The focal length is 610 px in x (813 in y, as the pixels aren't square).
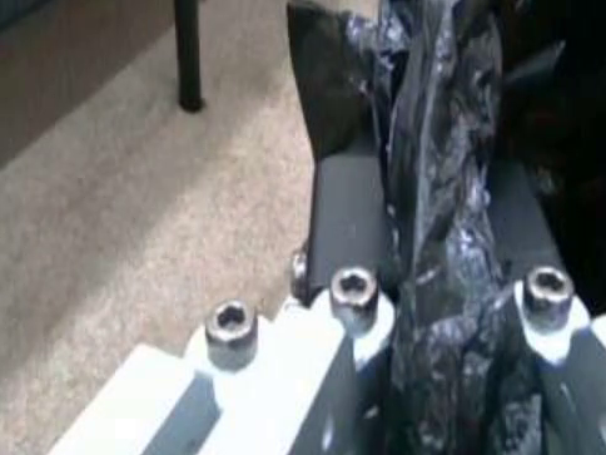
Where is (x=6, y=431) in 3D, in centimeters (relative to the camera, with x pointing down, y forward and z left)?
(10.6, 45.9, 20.6)

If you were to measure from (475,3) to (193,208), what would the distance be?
0.512m

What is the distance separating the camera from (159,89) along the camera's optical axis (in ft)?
2.237

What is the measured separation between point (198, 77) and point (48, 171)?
164 mm

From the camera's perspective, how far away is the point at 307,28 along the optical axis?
13.5cm

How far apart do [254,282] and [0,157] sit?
0.855 ft

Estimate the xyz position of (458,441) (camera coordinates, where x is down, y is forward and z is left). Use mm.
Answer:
(24, 92, -23)

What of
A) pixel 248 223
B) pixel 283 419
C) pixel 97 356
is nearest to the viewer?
pixel 283 419

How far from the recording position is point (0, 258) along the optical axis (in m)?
0.538

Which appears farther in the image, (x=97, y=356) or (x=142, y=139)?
(x=142, y=139)

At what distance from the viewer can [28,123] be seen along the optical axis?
630 mm

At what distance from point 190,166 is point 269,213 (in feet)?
0.295

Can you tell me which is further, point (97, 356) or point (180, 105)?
point (180, 105)

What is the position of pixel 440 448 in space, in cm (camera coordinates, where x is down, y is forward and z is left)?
(2.5, 9.3, -2.1)

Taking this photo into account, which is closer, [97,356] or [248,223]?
[97,356]

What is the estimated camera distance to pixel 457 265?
0.317ft

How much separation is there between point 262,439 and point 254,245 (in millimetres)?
507

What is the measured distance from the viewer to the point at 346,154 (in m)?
0.134

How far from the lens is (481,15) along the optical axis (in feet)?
0.334

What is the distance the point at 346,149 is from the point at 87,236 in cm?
47.0

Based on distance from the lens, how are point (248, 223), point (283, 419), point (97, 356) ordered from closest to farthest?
point (283, 419)
point (97, 356)
point (248, 223)

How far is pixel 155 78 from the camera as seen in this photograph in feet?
2.269

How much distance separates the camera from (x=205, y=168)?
2.053ft
